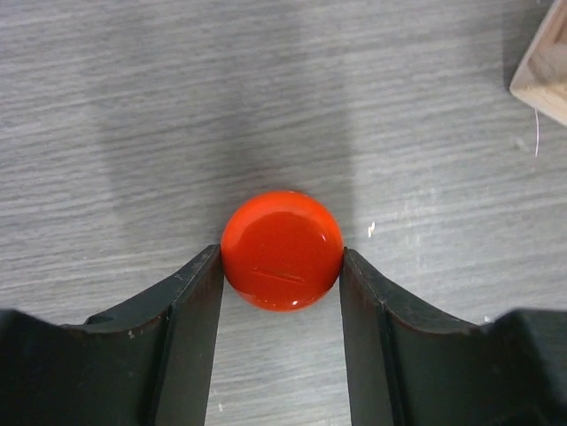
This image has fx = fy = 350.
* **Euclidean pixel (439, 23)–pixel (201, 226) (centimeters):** 12.2
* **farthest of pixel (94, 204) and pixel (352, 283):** pixel (94, 204)
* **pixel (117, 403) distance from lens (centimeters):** 6.0
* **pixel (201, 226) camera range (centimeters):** 14.4
